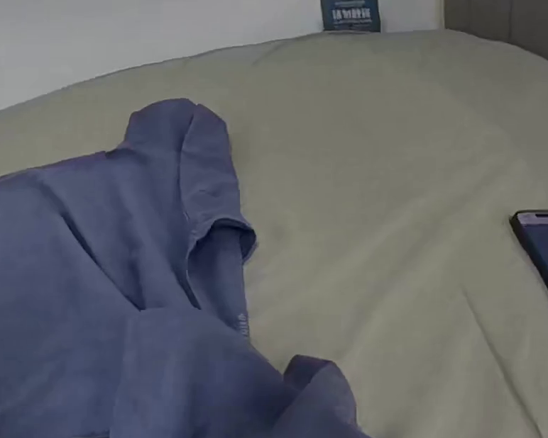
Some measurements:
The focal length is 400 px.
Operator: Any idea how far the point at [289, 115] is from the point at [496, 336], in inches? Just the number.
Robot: 15.8
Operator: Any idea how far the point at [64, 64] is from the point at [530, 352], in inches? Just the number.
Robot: 47.8
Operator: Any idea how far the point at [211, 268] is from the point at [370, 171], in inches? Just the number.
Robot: 8.3
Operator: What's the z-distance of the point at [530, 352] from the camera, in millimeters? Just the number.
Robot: 237
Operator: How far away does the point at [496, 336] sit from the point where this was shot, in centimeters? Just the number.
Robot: 25.1
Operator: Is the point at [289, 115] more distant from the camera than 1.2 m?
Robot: Nope
